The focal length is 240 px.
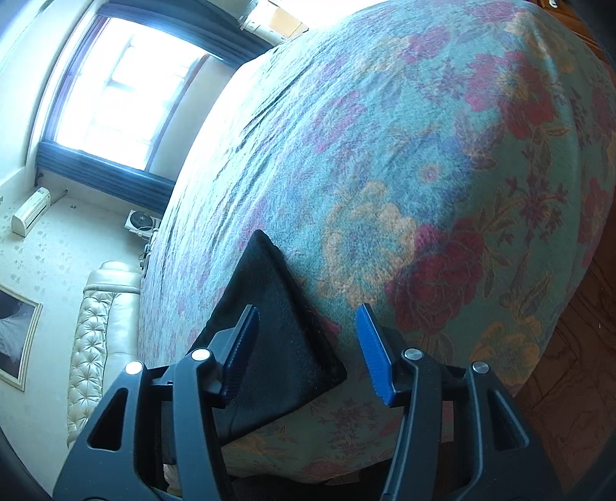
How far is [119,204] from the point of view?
2.48 m

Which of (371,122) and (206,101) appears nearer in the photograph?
(371,122)

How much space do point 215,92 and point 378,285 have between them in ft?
10.77

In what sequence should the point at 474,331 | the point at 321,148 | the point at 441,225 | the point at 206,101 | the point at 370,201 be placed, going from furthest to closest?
the point at 206,101
the point at 321,148
the point at 370,201
the point at 441,225
the point at 474,331

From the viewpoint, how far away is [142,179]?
95.49 inches

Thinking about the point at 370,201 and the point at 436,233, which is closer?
the point at 436,233

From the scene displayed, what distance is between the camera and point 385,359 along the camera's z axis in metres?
0.07

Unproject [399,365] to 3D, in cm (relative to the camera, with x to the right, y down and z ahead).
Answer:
(3.1, 4.0, 7.1)

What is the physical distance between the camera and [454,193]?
4.24 inches

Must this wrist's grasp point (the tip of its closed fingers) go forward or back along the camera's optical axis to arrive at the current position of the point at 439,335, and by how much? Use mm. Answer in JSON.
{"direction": "back", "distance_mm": 31}

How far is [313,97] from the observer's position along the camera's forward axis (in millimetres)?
263

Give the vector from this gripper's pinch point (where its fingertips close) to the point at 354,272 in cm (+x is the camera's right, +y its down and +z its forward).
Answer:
(2.8, -2.3, 1.9)

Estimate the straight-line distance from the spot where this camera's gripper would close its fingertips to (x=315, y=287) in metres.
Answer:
0.04

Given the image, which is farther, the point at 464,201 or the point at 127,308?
the point at 127,308

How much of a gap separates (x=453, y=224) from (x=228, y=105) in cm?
95.3

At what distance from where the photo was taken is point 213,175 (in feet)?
1.65

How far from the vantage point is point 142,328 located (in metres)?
1.13

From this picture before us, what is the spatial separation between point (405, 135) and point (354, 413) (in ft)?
0.61

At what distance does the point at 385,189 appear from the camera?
0.14 metres

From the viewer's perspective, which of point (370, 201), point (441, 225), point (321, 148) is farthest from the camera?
point (321, 148)

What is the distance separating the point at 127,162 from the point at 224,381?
3641mm

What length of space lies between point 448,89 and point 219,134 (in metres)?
0.69

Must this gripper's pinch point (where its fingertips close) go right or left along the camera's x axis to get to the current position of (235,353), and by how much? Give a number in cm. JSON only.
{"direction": "left", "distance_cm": 2.9}

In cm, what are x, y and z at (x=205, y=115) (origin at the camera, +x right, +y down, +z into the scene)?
(-135.3, -175.7, 250.5)

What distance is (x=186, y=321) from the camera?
37.6 cm

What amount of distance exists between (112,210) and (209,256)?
3.42 metres

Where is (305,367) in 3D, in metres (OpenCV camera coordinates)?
(-0.002, 0.075, 0.139)
